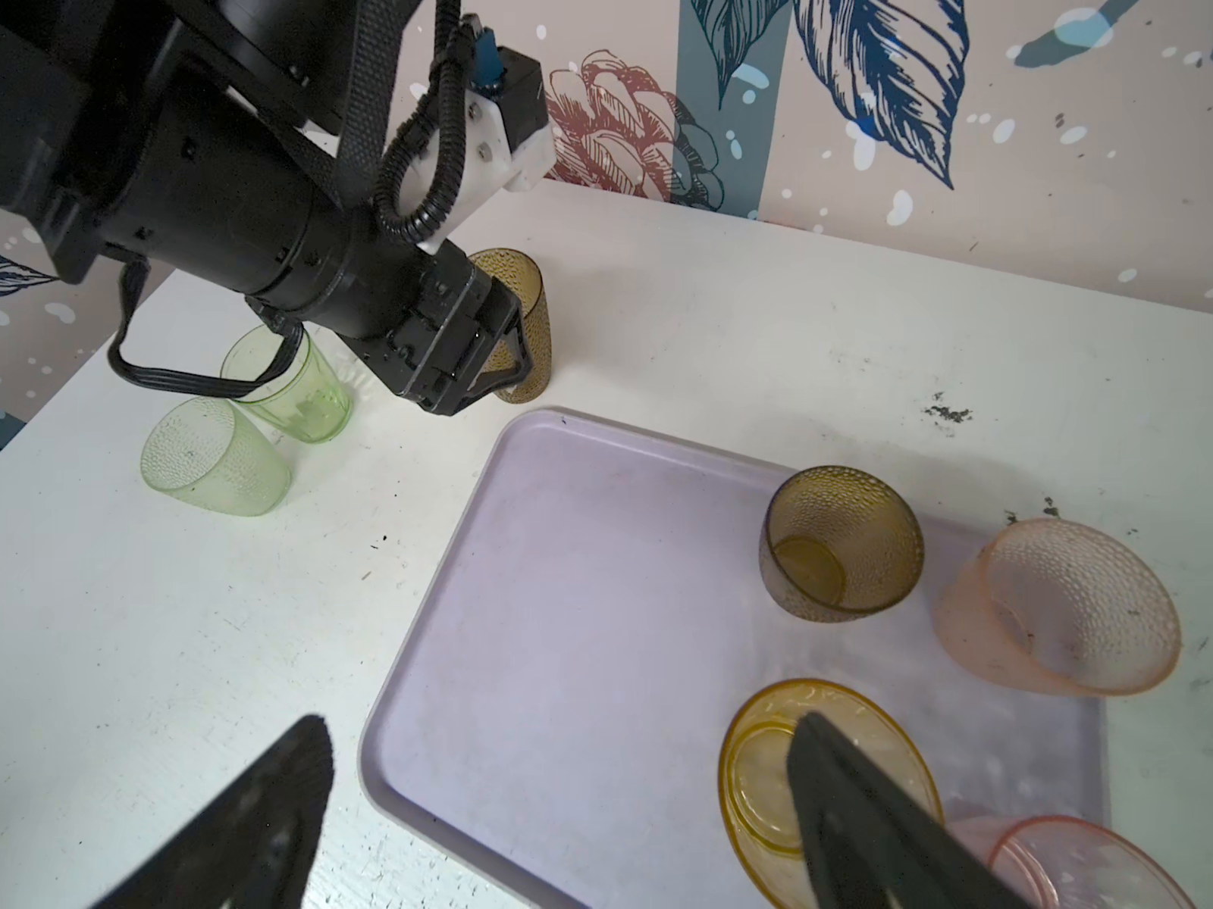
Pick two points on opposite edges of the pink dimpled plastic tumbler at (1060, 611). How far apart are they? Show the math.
Real size ≈ 7.8 cm
Edges: (1044, 692), (1078, 524)
Apparent size = √((1078 − 1044)² + (692 − 524)²) = 171 px
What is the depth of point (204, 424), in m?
0.396
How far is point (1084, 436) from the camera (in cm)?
34.0
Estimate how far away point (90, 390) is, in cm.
52.4
